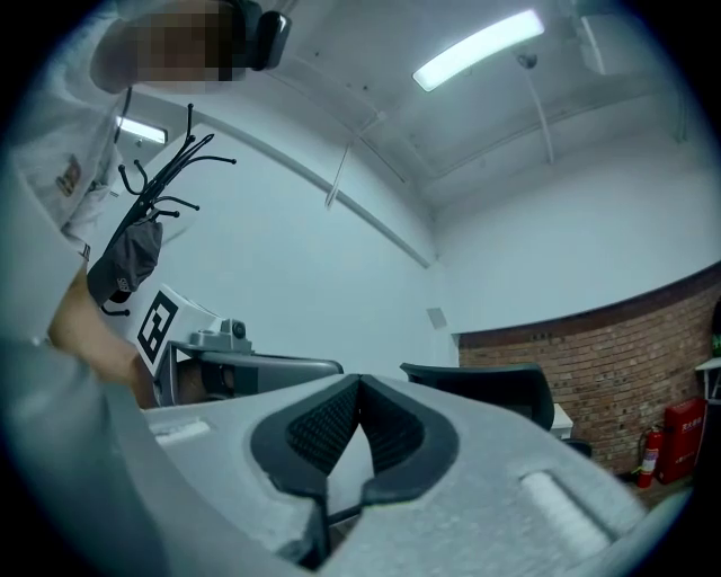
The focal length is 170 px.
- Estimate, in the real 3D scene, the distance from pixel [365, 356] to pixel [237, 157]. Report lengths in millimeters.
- about 1507 millimeters
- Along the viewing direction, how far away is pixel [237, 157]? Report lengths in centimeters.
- about 74.8 centimeters
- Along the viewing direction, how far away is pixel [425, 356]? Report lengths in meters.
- about 1.515 meters
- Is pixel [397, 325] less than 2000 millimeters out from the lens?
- yes
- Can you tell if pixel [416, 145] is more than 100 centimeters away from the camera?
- yes
